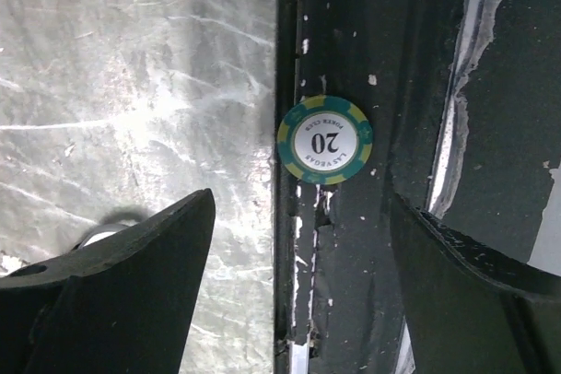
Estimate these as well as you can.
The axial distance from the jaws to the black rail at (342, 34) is 5.2 centimeters.
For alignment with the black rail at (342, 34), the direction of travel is right.
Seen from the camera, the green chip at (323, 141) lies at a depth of 16.9 centimeters.
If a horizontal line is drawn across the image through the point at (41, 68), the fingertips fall below it.
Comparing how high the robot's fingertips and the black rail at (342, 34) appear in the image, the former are lower.
